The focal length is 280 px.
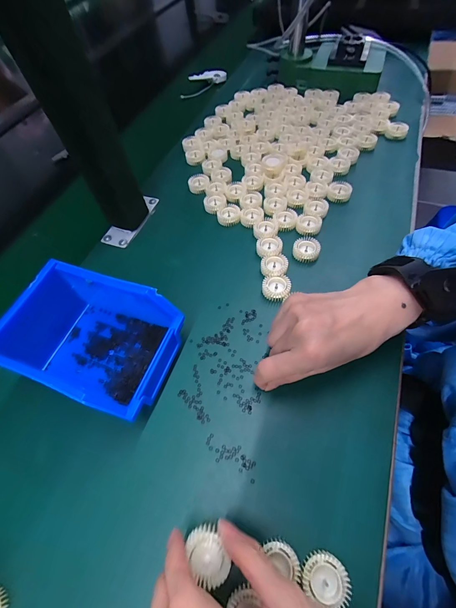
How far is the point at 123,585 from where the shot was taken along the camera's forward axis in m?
0.22

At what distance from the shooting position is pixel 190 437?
0.842 feet

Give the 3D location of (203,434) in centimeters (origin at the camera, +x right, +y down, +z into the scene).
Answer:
(-2.2, 11.8, 25.6)

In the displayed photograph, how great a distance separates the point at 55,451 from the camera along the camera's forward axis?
10.42 inches

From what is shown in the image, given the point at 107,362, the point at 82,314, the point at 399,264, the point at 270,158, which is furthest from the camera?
the point at 270,158

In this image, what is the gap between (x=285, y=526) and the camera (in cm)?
21.8

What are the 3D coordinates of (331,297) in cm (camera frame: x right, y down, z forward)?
(8.8, -0.6, 24.0)

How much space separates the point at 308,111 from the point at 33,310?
0.52 m

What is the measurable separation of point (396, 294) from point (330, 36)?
0.59m

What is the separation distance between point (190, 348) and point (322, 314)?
14.2 cm

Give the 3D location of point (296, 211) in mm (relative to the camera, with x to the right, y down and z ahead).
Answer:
(90, -121, 371)

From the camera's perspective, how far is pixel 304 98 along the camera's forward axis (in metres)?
0.51

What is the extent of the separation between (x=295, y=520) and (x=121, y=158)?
1.308 feet

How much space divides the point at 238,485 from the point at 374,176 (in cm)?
43.4

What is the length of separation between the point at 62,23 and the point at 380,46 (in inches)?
22.81

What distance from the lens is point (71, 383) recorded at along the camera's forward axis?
0.28 meters

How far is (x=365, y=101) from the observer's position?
50.0 cm

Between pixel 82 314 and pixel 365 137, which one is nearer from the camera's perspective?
pixel 82 314

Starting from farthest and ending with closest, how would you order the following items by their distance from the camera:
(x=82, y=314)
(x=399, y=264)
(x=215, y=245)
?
(x=215, y=245)
(x=82, y=314)
(x=399, y=264)

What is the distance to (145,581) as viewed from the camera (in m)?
0.21

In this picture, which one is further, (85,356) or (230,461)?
(85,356)

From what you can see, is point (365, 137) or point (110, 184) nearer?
point (110, 184)

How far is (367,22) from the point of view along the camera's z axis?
0.64 metres
